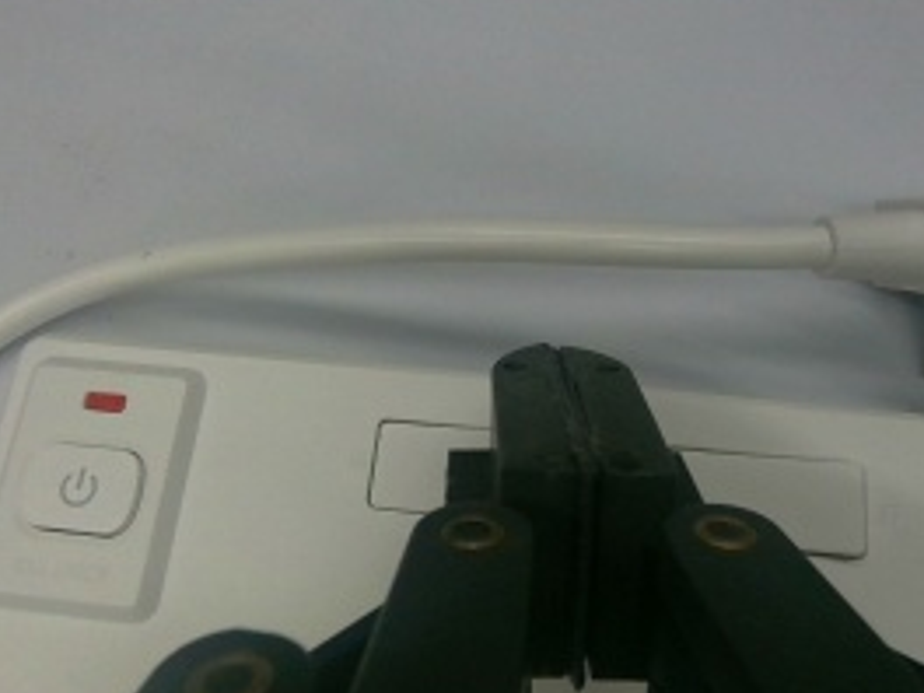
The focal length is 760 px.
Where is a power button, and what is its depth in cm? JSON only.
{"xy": [85, 481], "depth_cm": 11.6}
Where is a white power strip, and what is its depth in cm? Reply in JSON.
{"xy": [250, 467], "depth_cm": 11.8}
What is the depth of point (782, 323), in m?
0.147
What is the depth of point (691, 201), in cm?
15.6
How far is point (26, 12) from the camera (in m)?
0.178
